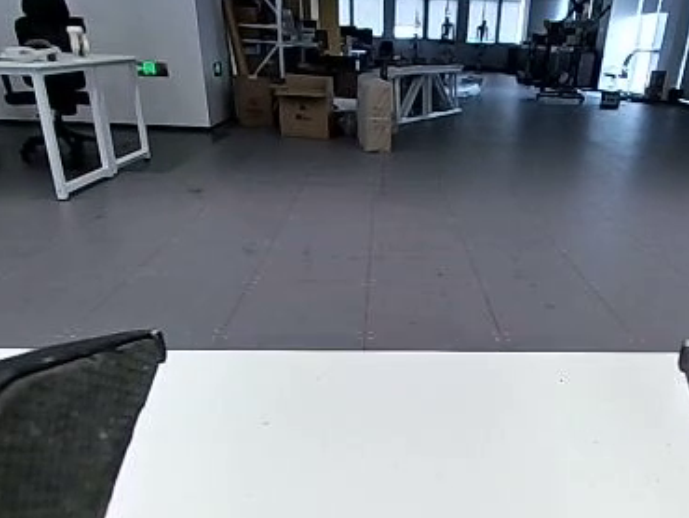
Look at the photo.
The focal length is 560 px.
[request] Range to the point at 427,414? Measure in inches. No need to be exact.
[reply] 13 inches.
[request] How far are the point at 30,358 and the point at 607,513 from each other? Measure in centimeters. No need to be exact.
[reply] 27 centimeters.
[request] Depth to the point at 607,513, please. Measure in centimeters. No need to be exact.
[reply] 26 centimeters.
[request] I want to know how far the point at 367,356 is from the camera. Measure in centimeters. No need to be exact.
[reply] 40 centimeters.
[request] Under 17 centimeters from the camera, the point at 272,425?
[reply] No.
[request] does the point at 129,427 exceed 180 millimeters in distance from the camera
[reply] No.
